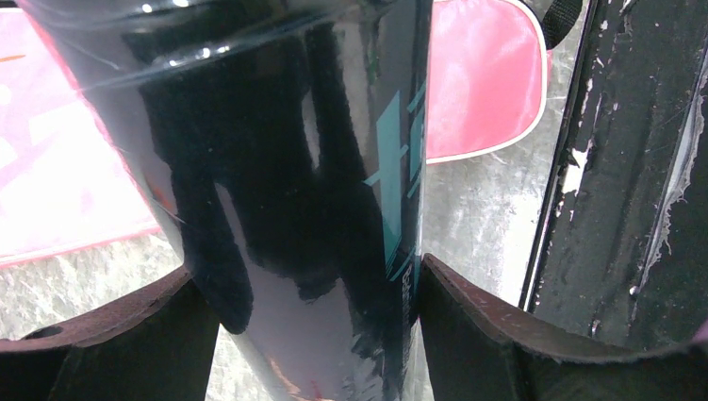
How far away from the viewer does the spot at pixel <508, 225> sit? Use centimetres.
From the lens, the spot at pixel <508, 225> is about 29.0 cm away.
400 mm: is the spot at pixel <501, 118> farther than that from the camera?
No.
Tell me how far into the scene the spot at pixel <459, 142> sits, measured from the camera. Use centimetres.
From the lens, the spot at pixel <459, 142> is about 27.2 cm away.
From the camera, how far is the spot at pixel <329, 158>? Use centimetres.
The spot at pixel <329, 158> lies at roughly 7.3 cm from the camera.
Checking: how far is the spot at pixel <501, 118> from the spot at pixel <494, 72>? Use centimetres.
As the crow flies, the spot at pixel <501, 118> to the spot at pixel <494, 72> is 3.0 cm.
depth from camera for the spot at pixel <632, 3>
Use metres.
The depth of the spot at pixel <632, 3> is 0.266 m.
